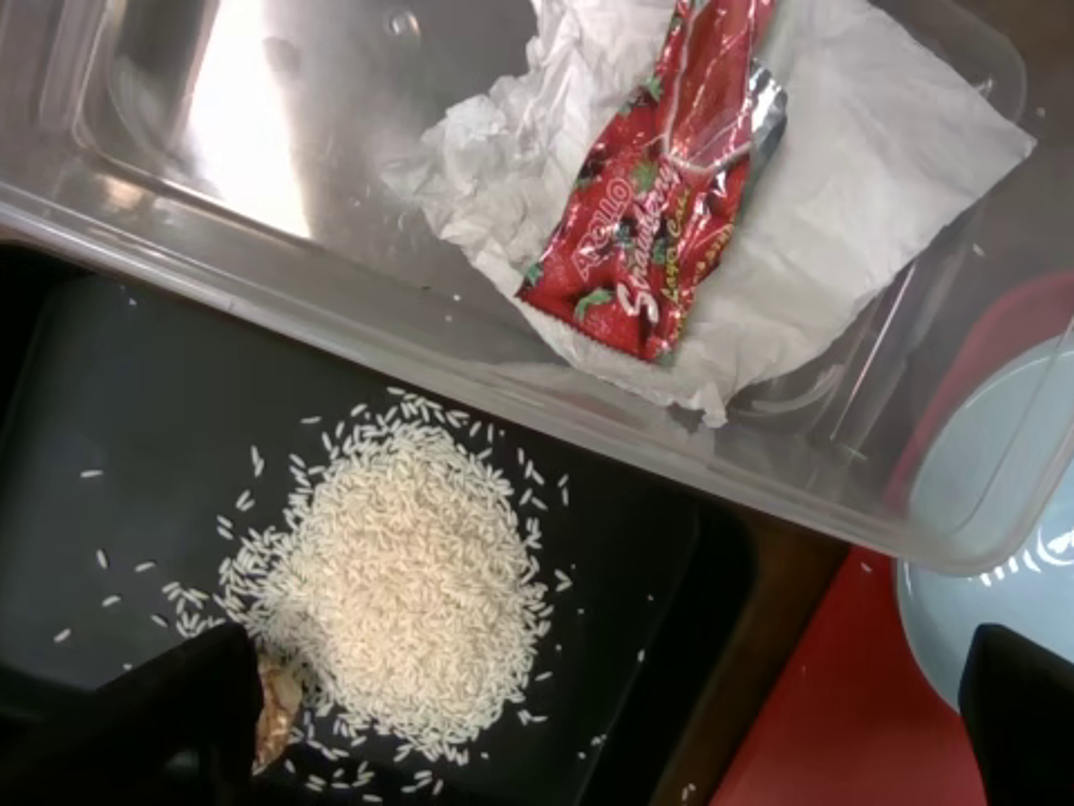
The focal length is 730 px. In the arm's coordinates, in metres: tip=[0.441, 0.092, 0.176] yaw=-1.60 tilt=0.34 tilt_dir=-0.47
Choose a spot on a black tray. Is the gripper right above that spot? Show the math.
Black tray: at (34, 383)
Going straight down, the gripper lands at: (541, 421)
Error right in the picture ≈ -0.174 m
Error up in the picture ≈ 0.015 m
Picture right, in the arm's axes = (cos(yaw), sin(yaw)) = (cos(-1.60), sin(-1.60)) = (-0.029, -1.000)
Picture up, in the arm's axes = (-sin(yaw), cos(yaw)) = (1.000, -0.029)
Move = error right × picture right + error up × picture up = -0.174 × (-0.029, -1.000) + 0.015 × (1.000, -0.029) = (0.020, 0.174) m
New position = tip + move = (0.441, 0.092) + (0.020, 0.174) = (0.461, 0.266) m
Distance to move = √(0.020² + 0.174²) = 0.175 m
Lined up (within 0.02 m)? 0.175 ≥ 0.02, so no
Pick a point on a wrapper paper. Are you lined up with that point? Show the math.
Wrapper paper: at (672, 182)
Going straight down, the gripper lands at: (541, 421)
Error right in the picture ≈ 0.042 m
Error up in the picture ≈ 0.084 m
Picture right, in the arm's axes = (cos(yaw), sin(yaw)) = (cos(-1.60), sin(-1.60)) = (-0.029, -1.000)
Picture up, in the arm's axes = (-sin(yaw), cos(yaw)) = (1.000, -0.029)
Move = error right × picture right + error up × picture up = 0.042 × (-0.029, -1.000) + 0.084 × (1.000, -0.029) = (0.083, -0.044) m
New position = tip + move = (0.441, 0.092) + (0.083, -0.044) = (0.524, 0.048) m
Distance to move = √(0.083² + (-0.044)²) = 0.094 m
Lined up (within 0.02 m)? 0.094 ≥ 0.02, so no
